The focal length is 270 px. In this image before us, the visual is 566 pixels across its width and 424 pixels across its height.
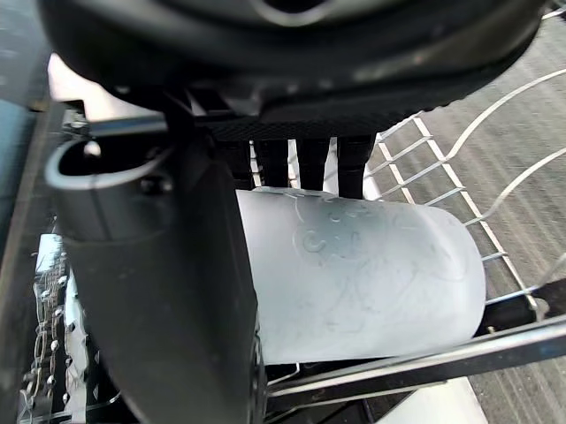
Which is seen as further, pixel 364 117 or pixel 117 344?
pixel 364 117

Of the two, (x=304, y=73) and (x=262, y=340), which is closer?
(x=304, y=73)

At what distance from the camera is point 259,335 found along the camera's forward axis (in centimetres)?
8.8

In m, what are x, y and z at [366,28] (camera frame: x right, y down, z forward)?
(0.012, -0.028, 0.040)

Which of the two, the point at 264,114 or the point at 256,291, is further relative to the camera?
the point at 256,291

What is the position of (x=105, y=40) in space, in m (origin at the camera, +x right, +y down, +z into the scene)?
(-0.027, -0.026, 0.039)

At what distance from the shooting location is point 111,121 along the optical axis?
0.045m

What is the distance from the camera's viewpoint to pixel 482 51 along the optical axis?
43 mm

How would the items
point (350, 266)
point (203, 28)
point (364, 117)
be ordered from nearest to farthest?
point (203, 28) < point (364, 117) < point (350, 266)

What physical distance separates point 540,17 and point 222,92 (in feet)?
0.183

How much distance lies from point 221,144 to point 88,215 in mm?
64

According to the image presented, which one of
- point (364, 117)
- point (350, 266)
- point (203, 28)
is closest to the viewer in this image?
point (203, 28)

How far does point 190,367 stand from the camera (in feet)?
0.167

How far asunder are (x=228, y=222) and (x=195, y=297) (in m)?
0.017

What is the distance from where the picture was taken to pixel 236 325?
0.200ft

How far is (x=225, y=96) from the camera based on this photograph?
4.9 centimetres

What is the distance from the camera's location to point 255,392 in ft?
0.221

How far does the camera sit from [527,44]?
45mm

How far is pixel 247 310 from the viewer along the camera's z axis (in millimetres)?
68

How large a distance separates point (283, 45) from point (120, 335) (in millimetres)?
55

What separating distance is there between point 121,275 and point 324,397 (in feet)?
0.436

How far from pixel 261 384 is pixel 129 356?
4.1cm

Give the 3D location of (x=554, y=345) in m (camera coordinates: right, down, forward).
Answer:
(0.099, 0.048, 0.098)
